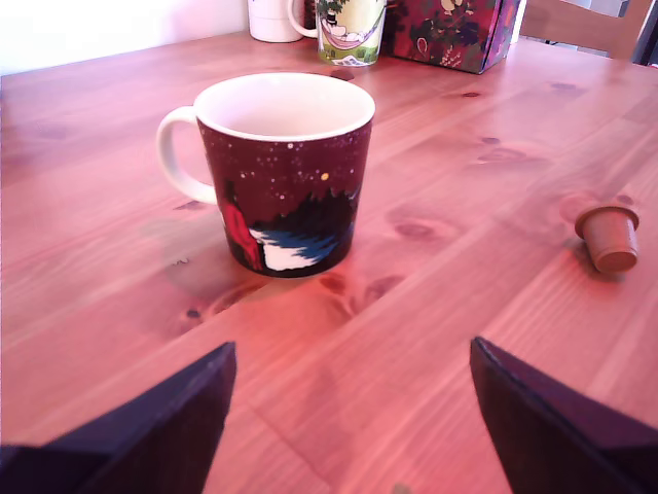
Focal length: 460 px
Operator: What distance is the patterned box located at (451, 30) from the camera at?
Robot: 49.8 centimetres
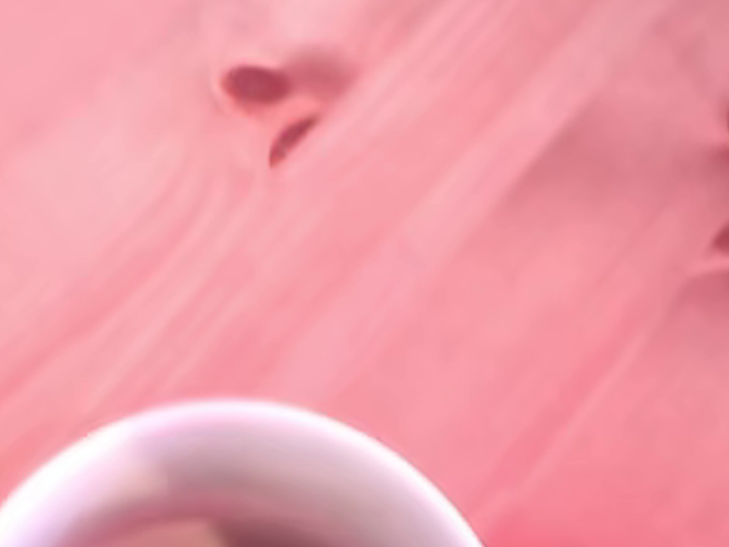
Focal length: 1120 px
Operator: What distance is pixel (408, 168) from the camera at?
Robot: 28.5 centimetres
